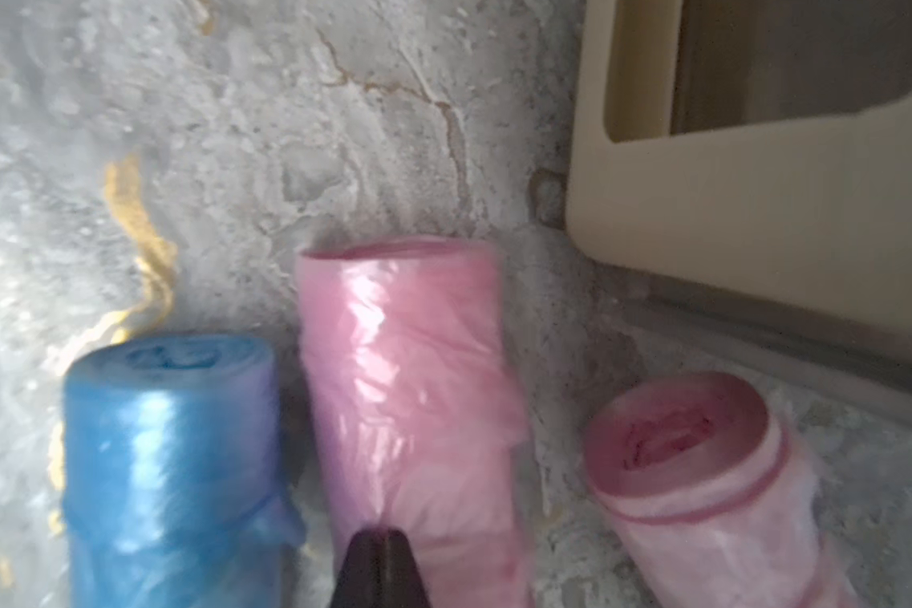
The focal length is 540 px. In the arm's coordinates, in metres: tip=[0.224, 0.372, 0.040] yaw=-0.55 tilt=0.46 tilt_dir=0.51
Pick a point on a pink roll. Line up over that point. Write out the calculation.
Pink roll: pixel (420, 422)
Spot straight below the gripper: (356, 483)
Gap right in the picture ≈ 0.005 m
Gap up in the picture ≈ 0.024 m
Picture right, in the arm's axes = (cos(yaw), sin(yaw)) = (cos(-0.55), sin(-0.55)) = (0.853, -0.523)
Picture up, in the arm's axes = (-sin(yaw), cos(yaw)) = (0.523, 0.853)
Move = gap right · picture right + gap up · picture up = 0.005 · (0.853, -0.523) + 0.024 · (0.523, 0.853) = (0.017, 0.018) m
Target = tip + move = (0.224, 0.372) + (0.017, 0.018) = (0.241, 0.390) m
Distance to move = √(0.017² + 0.018²) = 0.025 m
Lined up to begin with (within 0.02 m)? 0.025 ≥ 0.02, so no
